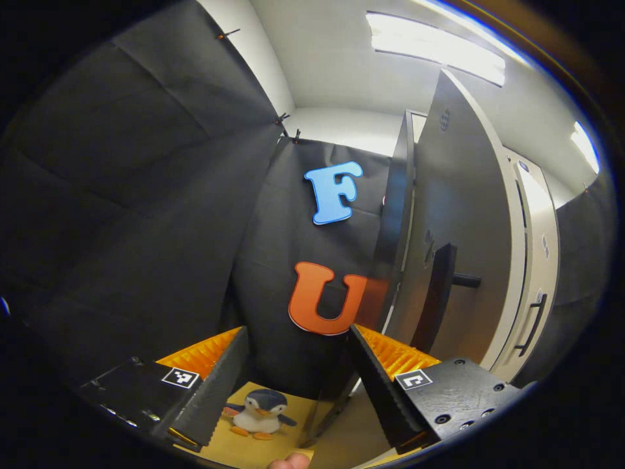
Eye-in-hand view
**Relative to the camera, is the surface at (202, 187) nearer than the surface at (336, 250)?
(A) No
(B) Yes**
(B) Yes

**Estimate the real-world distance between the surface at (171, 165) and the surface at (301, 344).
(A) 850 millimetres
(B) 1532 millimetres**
(A) 850 millimetres

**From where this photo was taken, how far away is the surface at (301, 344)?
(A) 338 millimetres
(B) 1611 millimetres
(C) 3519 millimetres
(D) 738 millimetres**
(D) 738 millimetres

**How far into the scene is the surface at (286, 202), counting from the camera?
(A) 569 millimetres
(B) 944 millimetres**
(B) 944 millimetres

